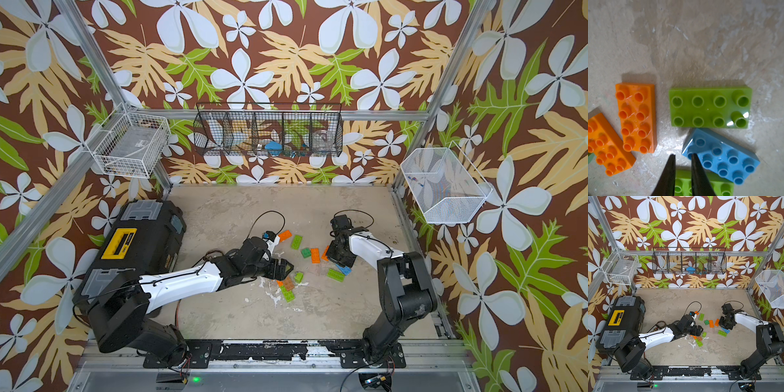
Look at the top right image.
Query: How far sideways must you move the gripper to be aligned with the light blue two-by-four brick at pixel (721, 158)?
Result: For the light blue two-by-four brick at pixel (721, 158): 3.5 cm to the right.
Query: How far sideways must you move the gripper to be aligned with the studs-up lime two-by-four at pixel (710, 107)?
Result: For the studs-up lime two-by-four at pixel (710, 107): 2.1 cm to the right.
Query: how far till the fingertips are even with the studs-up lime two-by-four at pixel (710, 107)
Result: 1.2 cm in the pointing direction.
